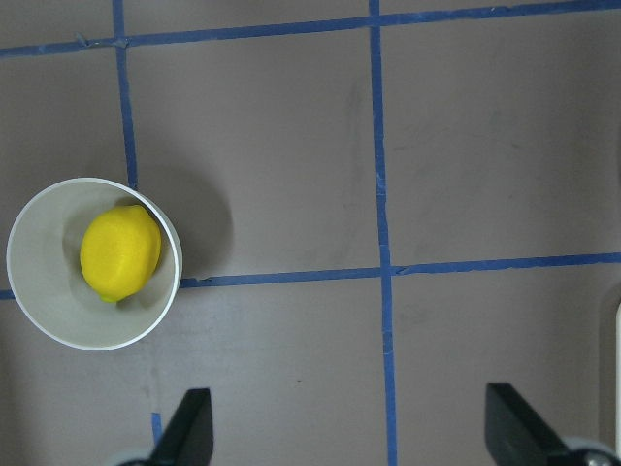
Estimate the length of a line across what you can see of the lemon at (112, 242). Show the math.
Physical size ≈ 7.2 cm
Edges: (92, 222), (149, 279)
Apparent size = √((149 - 92)² + (279 - 222)²) = 81 px
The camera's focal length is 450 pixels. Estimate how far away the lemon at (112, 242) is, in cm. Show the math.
Distance = focal length × physical size / apparent size = 450 × 7.2 / 81 = 40.0 cm
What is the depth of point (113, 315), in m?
0.441
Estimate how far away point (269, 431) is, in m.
0.477
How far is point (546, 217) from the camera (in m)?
0.441
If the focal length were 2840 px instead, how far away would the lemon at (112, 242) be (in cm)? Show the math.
Distance = focal length × physical size / apparent size = 2840 × 7.2 / 81 = 252.4 cm
